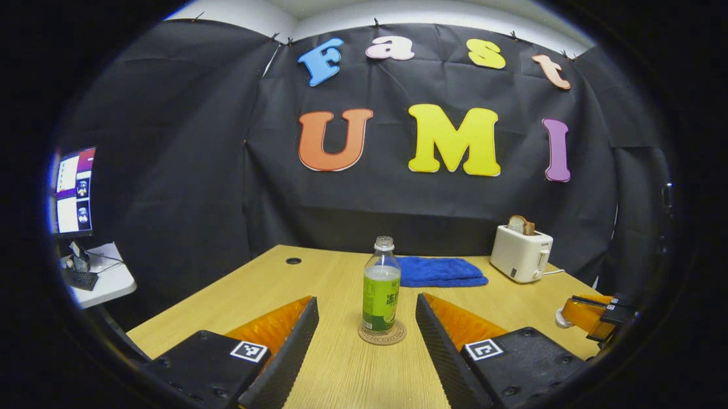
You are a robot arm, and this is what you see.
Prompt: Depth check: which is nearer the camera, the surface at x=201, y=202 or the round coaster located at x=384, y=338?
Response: The round coaster located at x=384, y=338, by the look of it.

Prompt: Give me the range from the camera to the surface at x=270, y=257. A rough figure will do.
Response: Roughly 60cm from the viewpoint.

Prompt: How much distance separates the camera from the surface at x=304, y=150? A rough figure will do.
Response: 72cm, roughly.

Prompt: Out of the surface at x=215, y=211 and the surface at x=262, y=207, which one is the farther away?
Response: It would be the surface at x=262, y=207.

